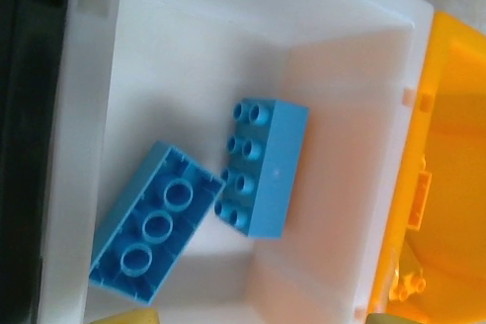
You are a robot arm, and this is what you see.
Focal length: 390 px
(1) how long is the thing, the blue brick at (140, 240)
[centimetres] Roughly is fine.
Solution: 6
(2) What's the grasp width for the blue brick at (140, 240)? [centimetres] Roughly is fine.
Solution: 4
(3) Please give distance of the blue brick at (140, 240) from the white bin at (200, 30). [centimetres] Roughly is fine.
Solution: 10
